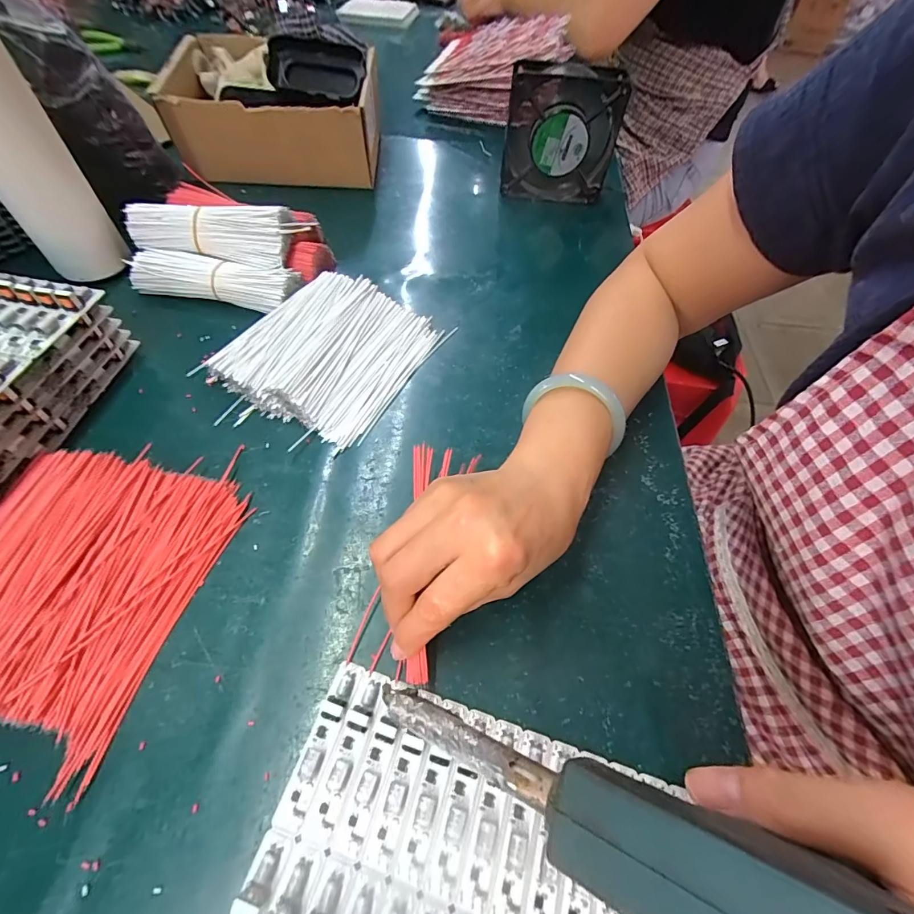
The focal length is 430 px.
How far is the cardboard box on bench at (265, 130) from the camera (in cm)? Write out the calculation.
Opposite edges: (153, 105), (379, 116)
Actual span: about 26.5 cm
Span in the image = sqrt((379 - 153)^2 + (116 - 105)^2) = 226 px
Distance from the camera = focal length * actual span / span in the image = 430 * 26.5 / 226 = 50.4 cm
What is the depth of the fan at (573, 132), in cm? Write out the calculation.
Opposite edges: (570, 61), (570, 204)
Actual span: about 16.2 cm
Span in the image = 204 - 61 = 143 px
Distance from the camera = focal length * actual span / span in the image = 430 * 16.2 / 143 = 48.7 cm
